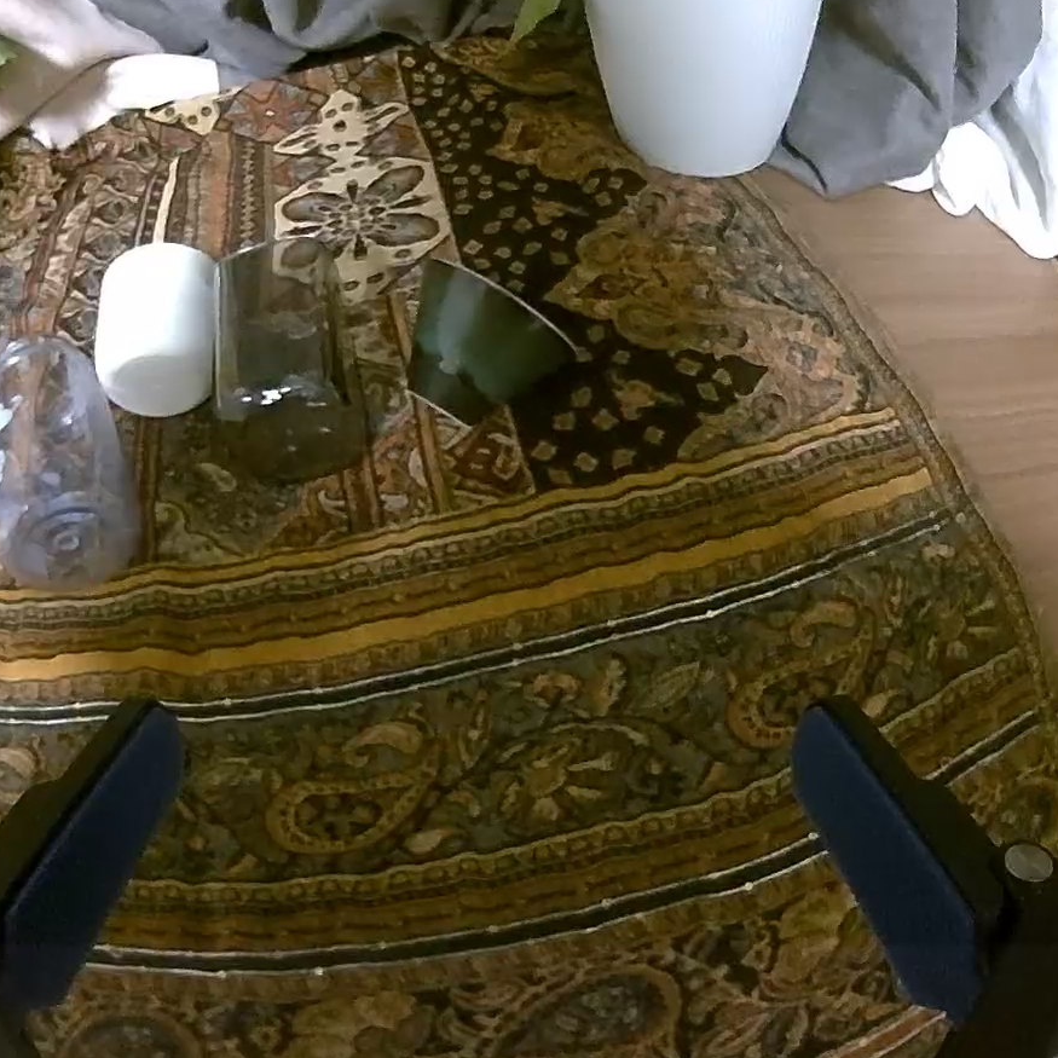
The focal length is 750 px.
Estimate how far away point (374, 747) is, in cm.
25.8
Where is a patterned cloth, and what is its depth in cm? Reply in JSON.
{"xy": [489, 898], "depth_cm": 22.5}
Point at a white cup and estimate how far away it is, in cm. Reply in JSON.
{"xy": [160, 293], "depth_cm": 32.0}
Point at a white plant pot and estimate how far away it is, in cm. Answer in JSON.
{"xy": [698, 47], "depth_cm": 32.7}
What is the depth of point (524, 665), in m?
0.269
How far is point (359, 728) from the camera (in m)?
0.263
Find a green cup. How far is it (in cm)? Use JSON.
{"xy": [483, 348], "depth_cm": 29.4}
